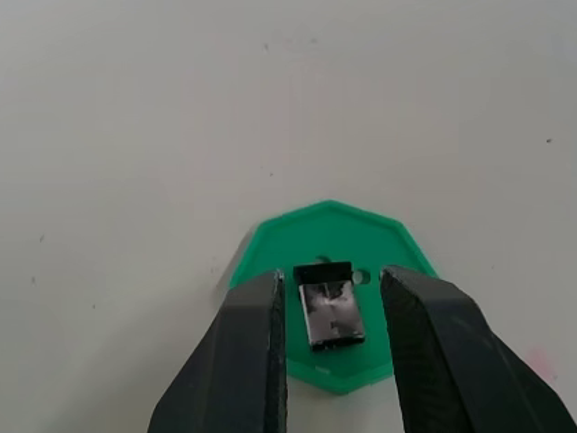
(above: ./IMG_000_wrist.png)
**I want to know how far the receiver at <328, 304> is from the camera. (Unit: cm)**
Roughly 12.1 cm from the viewpoint.

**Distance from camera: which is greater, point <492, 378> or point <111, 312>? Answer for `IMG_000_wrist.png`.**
The farther one is point <111, 312>.

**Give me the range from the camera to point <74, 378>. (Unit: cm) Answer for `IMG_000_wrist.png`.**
11.5 cm.

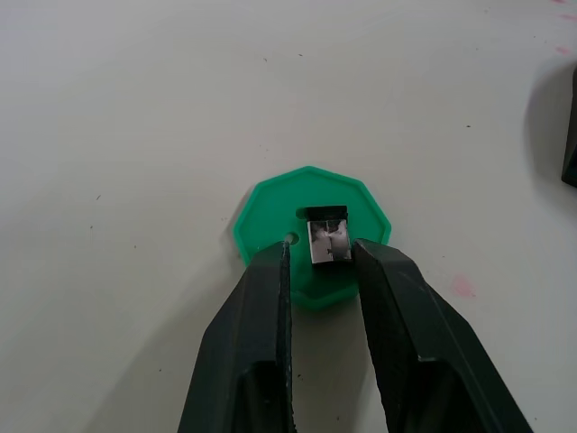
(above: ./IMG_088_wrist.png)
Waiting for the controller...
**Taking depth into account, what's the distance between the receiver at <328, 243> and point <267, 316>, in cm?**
Roughly 4.8 cm in a straight line.

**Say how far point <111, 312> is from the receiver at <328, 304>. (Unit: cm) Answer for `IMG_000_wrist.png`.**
About 5.0 cm apart.

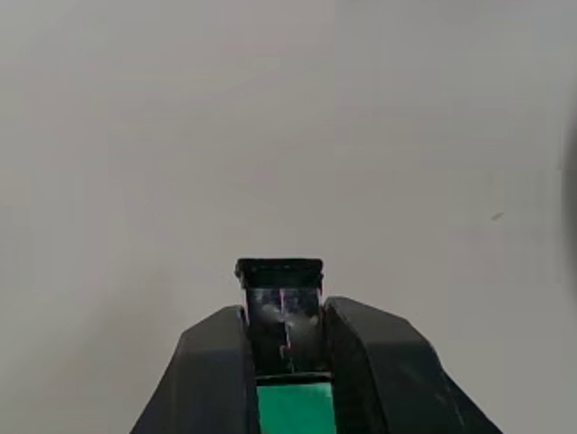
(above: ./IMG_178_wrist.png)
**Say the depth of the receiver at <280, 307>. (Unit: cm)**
Maybe 10.1 cm.

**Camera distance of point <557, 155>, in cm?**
Maybe 19.1 cm.

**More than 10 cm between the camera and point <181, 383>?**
No.

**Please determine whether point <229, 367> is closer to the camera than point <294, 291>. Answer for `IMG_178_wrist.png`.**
Yes.

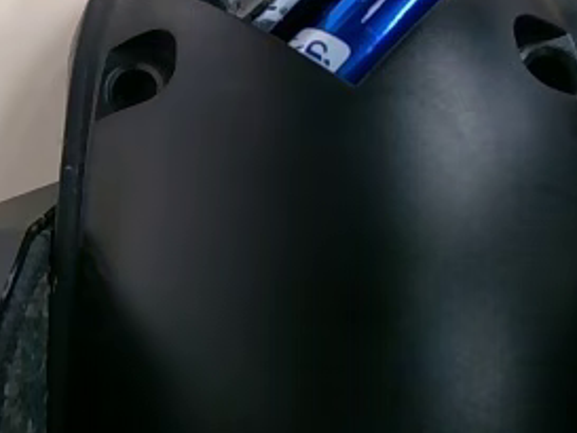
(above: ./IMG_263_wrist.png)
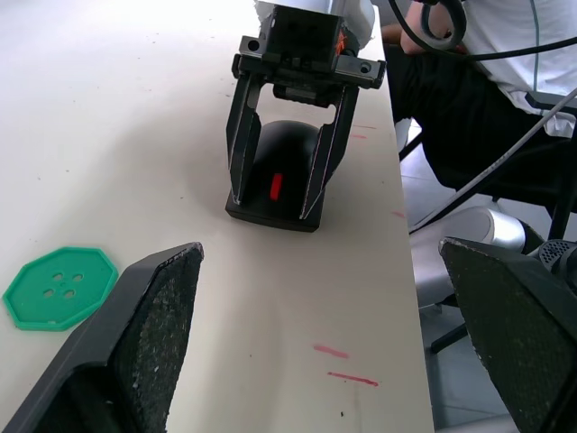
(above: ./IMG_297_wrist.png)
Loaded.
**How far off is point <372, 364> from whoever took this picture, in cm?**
About 16.0 cm.

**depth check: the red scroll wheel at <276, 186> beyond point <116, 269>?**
Yes.

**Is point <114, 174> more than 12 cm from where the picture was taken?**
Yes.

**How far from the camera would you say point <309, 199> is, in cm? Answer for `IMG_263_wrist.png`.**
It's 7.7 cm away.

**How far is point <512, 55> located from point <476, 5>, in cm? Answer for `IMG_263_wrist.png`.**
0.8 cm or so.

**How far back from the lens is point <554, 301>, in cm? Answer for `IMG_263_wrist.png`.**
Point <554, 301> sits about 7.7 cm away.

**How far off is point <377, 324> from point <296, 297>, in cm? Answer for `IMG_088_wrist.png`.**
It comes to 2.8 cm.

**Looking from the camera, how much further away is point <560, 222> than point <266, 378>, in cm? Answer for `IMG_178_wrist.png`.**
Just about 8.3 cm.

